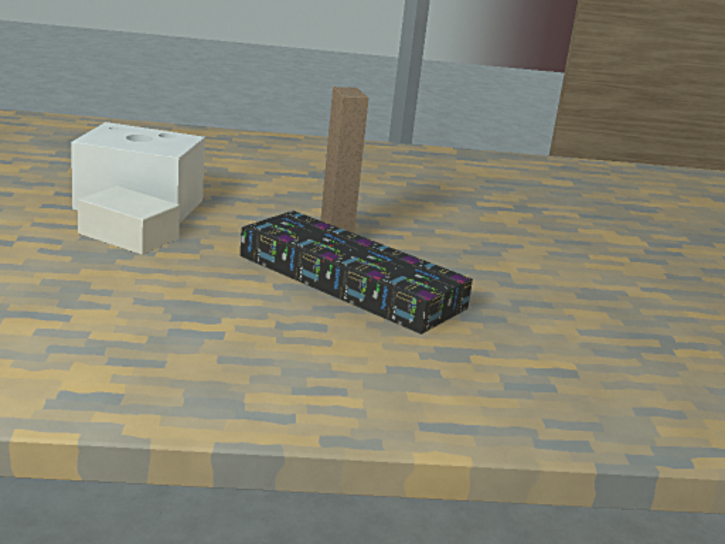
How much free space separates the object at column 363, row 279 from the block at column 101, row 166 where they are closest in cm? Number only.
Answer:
9.0
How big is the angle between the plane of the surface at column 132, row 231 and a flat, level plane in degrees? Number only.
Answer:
90
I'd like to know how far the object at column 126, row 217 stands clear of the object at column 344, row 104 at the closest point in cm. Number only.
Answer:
13.9
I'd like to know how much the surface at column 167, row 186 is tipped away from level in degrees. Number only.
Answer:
90
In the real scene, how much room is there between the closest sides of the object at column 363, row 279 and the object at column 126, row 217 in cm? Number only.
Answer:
6.6
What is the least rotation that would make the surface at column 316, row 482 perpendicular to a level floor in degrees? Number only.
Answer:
0
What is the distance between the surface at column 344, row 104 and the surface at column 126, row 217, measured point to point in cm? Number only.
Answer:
21.9
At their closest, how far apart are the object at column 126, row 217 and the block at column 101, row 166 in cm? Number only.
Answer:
0.7
